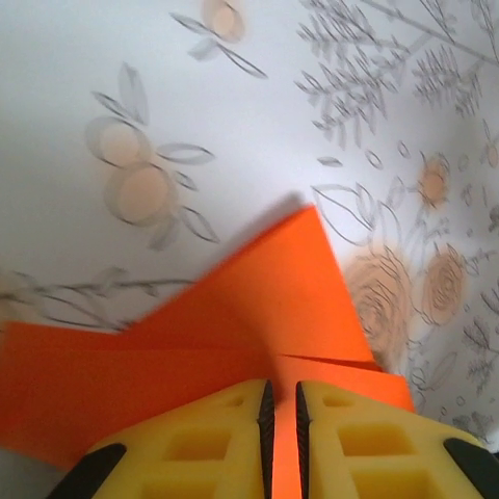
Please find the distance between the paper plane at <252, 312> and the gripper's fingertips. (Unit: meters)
0.023 meters

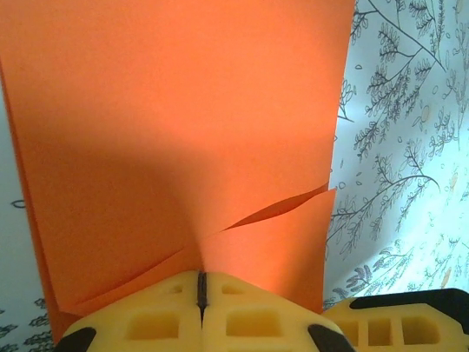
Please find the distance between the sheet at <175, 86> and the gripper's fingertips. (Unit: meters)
0.055 meters

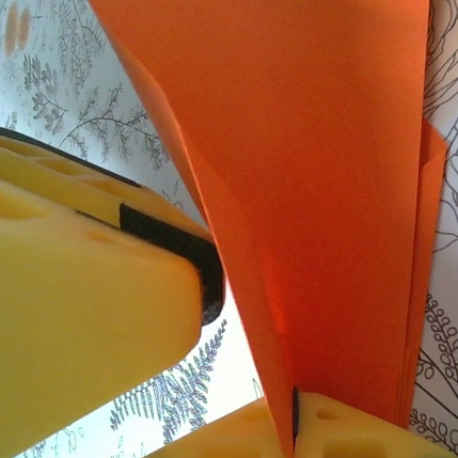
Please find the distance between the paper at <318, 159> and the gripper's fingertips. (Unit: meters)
0.056 meters

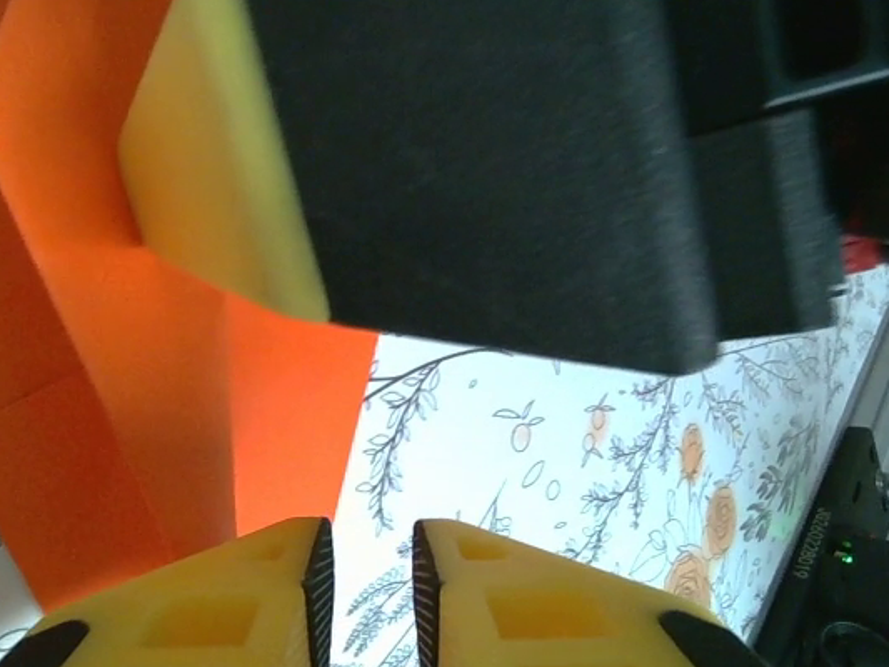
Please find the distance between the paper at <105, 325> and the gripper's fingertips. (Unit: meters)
0.050 meters

